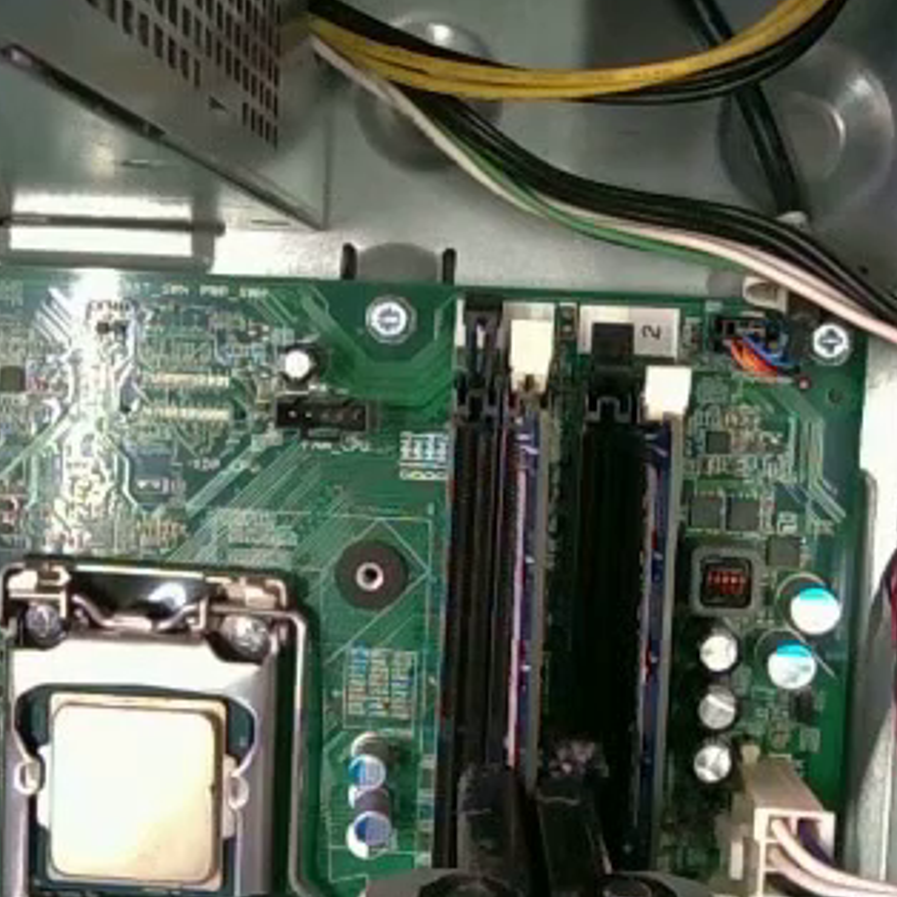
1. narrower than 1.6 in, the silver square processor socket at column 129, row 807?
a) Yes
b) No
a) Yes
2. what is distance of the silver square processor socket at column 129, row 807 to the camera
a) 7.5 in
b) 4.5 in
a) 7.5 in
